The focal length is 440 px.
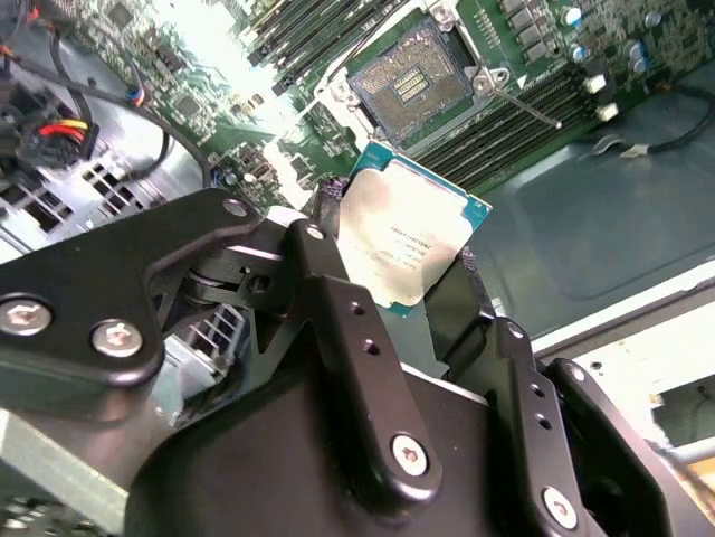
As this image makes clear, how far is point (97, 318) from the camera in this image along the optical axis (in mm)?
63

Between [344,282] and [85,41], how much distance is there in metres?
0.268

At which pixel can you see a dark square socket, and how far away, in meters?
[416, 84], 0.267 meters

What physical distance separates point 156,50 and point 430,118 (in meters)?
0.171

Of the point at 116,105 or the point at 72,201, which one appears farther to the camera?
the point at 116,105

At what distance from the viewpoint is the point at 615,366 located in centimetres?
38.2

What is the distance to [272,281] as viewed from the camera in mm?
108

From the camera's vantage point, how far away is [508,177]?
30.0cm

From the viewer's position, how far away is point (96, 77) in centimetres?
28.4

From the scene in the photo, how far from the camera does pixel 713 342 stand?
0.409 meters

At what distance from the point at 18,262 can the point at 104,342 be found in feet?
0.063

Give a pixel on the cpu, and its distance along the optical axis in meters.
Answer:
(408, 229), 0.143 meters

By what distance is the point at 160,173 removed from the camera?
0.322 m

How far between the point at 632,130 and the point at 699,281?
0.435ft

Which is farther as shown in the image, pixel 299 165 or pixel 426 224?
pixel 299 165

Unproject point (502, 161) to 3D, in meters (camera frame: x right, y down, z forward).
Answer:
(0.097, -0.069, 0.292)

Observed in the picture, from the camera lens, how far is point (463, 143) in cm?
28.6

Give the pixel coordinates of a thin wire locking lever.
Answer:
(525,109)

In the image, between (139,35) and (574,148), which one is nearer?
(139,35)

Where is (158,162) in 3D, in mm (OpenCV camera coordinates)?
(-139, -72, 308)
